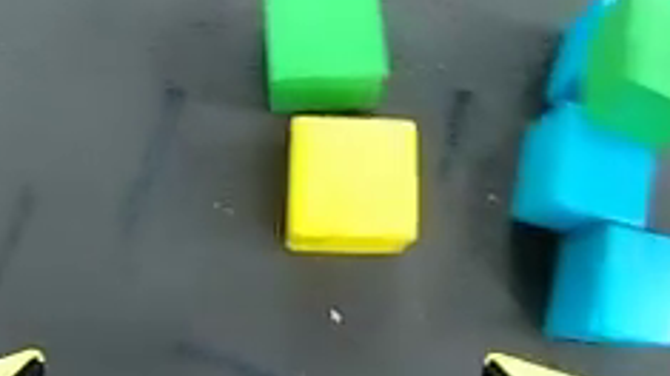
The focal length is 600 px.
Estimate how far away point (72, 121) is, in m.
0.18
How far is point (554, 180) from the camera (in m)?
0.14
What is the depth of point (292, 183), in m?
0.15
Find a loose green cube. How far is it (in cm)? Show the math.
Position in the image: (326, 41)
Edges: (263, 44), (386, 44)
Apparent span = 386 - 263 = 123 px
Physical span ≈ 3.2 cm
Depth = focal length × physical span / apparent span = 600 × 3.2 / 123 = 15.6 cm
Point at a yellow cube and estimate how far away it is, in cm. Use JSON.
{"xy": [349, 183], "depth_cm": 14.4}
